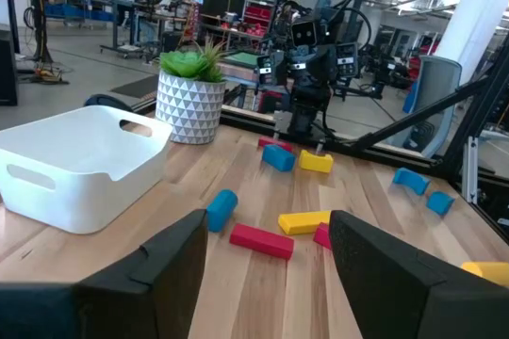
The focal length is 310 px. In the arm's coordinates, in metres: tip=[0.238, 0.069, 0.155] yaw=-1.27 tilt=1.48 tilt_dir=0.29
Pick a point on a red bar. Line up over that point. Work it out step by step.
Red bar: pixel (249, 236)
Where the gripper would land: below the picture
Offset right in the picture ≈ 0.021 m
Offset up in the picture ≈ 0.209 m
Picture right, in the arm's axes = (cos(yaw), sin(yaw)) = (cos(-1.27), sin(-1.27)) = (0.296, -0.955)
Picture up, in the arm's axes = (-sin(yaw), cos(yaw)) = (0.955, 0.296)
Move = offset right × picture right + offset up × picture up = 0.021 × (0.296, -0.955) + 0.209 × (0.955, 0.296) = (0.206, 0.042) m
New position = tip + move = (0.238, 0.069) + (0.206, 0.042) = (0.444, 0.111) m
Distance to move = √(0.206² + 0.042²) = 0.210 m
Already lined up (within 0.02 m)? 0.210 ≥ 0.02, so no
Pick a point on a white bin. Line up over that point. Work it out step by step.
White bin: pixel (71, 183)
Where the gripper would land: below the picture
Offset right in the picture ≈ -0.167 m
Offset up in the picture ≈ 0.172 m
Picture right, in the arm's axes = (cos(yaw), sin(yaw)) = (cos(-1.27), sin(-1.27)) = (0.296, -0.955)
Picture up, in the arm's axes = (-sin(yaw), cos(yaw)) = (0.955, 0.296)
Move = offset right × picture right + offset up × picture up = -0.167 × (0.296, -0.955) + 0.172 × (0.955, 0.296) = (0.115, 0.210) m
New position = tip + move = (0.238, 0.069) + (0.115, 0.210) = (0.353, 0.279) m
Distance to move = √(0.115² + 0.210²) = 0.239 m
Already lined up (within 0.02 m)? 0.239 ≥ 0.02, so no
